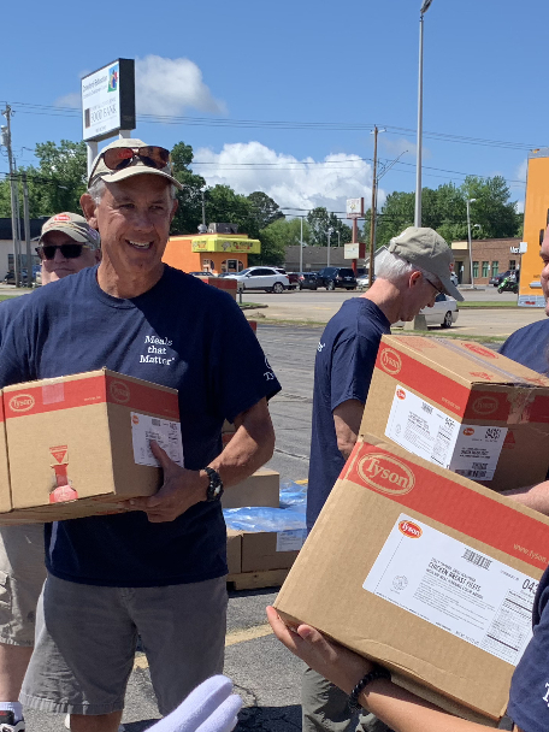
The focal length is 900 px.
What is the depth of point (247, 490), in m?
5.89
